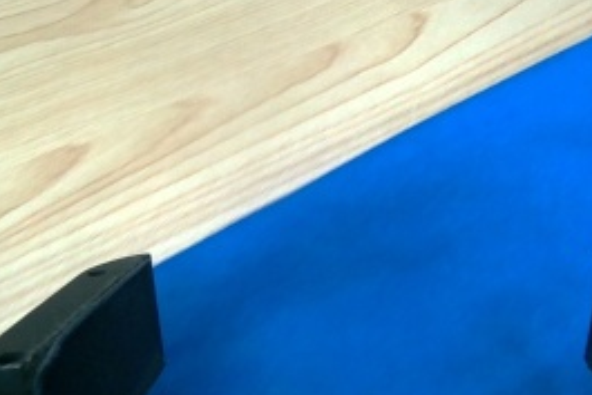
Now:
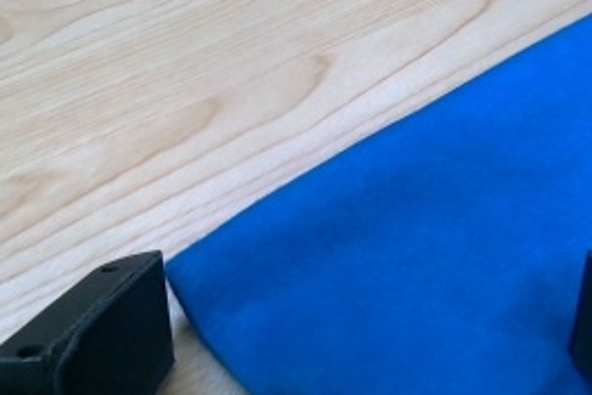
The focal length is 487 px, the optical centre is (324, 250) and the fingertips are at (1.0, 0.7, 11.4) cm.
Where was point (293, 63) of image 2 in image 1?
[396, 19]
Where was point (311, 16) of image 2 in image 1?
out of view
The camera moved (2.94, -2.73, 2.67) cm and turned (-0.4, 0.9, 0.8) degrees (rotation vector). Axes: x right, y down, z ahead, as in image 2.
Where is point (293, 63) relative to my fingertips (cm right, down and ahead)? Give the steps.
Same point in image 1: (396, 19)
Lens distortion: small
Corrected for the turn = (396, 19) rotated by (0.4, -0.9, -0.8) degrees = (385, 14)
Parallax in x = 385 - 293 = 92 px
Pixels from centre = 385 - 324 = 61 px
Depth = (focal length · move right - pixels from centre · move ahead) / parallax = (487 · 2.94 - 61 · 2.67) / 92 = (1431.78 - 162.87) / 92 = 1268.91 / 92 = 13.8 cm
Right of the camera = (x - centre x) · depth / focal length = (293 - 324) · 13.8 / 487 = -0.9 cm
Down from the camera = (y - centre y) · depth / focal length = (63 - 250) · 13.8 / 487 = -5.3 cm
Offset = (right, down, depth) - fingertips = (-0.9, -5.3, 13.8) - (1.0, 0.7, 11.4) = (-1.9, -6.0, 2.4) cm
Would closing now pinch that exact spot? no
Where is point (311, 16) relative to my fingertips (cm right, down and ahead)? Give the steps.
Same point in image 1: out of view, so can't triangulate
Depth ≈ 14.7 cm
Right of the camera = (x - centre x) · depth / focal length = (311 - 324) · 14.7 / 487 = -0.4 cm
Down from the camera = (y - centre y) · depth / focal length = (16 - 250) · 14.7 / 487 = -7.1 cm
Offset = (right, down, depth) - fingertips = (-0.4, -7.1, 14.7) - (1.0, 0.7, 11.4) = (-1.4, -7.8, 3.3) cm
Would closing now pinch that exact spot? no
